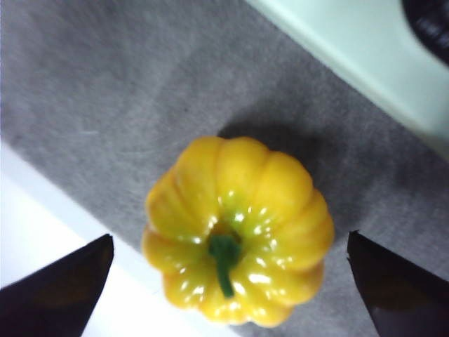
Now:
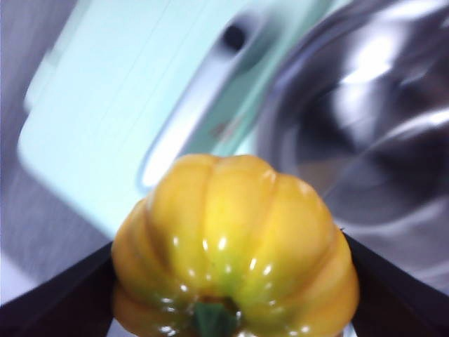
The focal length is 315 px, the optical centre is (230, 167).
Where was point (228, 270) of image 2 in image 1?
moved
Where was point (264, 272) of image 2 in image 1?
moved
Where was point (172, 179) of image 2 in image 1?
moved
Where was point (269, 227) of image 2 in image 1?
moved
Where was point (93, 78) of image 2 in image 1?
out of view
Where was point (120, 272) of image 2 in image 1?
on the gripper
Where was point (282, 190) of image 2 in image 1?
moved
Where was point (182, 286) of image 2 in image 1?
moved
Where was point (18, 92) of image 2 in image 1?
out of view
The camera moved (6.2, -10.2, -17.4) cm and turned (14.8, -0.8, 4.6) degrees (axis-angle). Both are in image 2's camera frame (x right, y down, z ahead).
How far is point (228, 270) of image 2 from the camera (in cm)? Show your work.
Match in image 1: it moved, so can't triangulate
Estimated depth ≈ 7.4 cm
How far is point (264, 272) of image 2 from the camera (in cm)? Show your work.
Match in image 1: it moved, so can't triangulate
Estimated depth ≈ 7.4 cm
